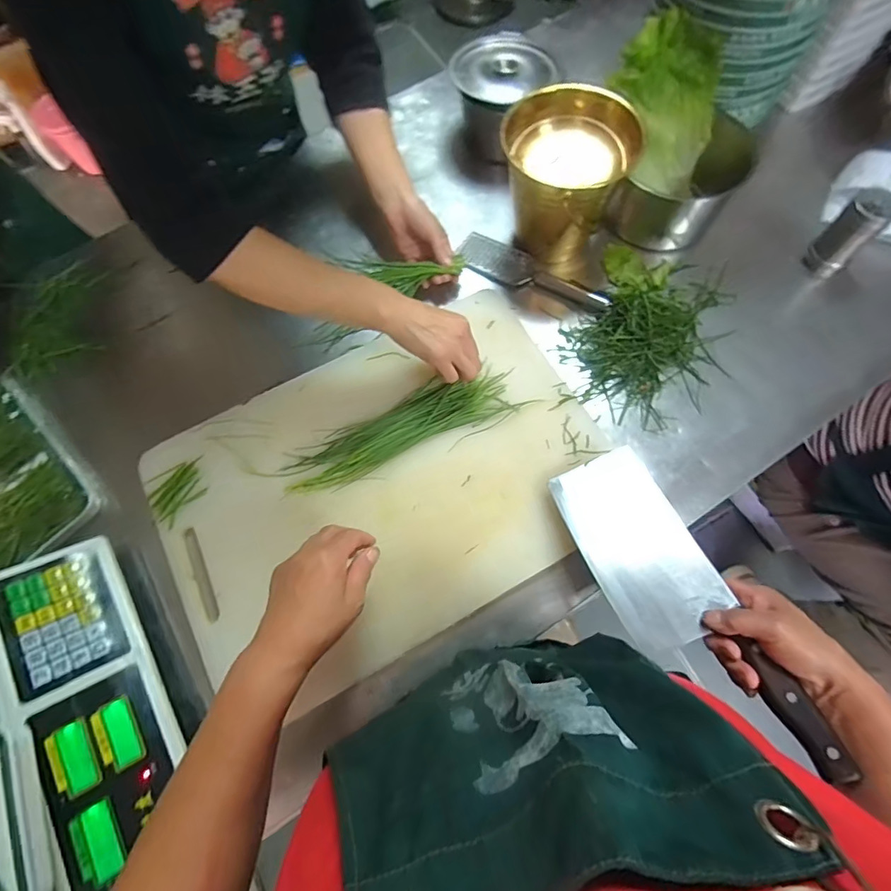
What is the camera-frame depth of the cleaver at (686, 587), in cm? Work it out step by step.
Edges: (604, 453), (841, 787)
Physical span parallel to the image plane ≈ 36.1 cm
Span in the image = √((841 - 604)² + (787 - 453)²) = 410 px
Focal length ≈ 470 px
Distance = focal length · physical span / span in the image = 470 · 36.1 / 410 = 41.4 cm
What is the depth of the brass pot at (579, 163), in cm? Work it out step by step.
Edges: (563, 83), (563, 265)
Physical span parallel to the image plane ≈ 22.4 cm
Span in the image = 265 - 83 = 182 px
Distance = focal length · physical span / span in the image = 470 · 22.4 / 182 = 57.8 cm
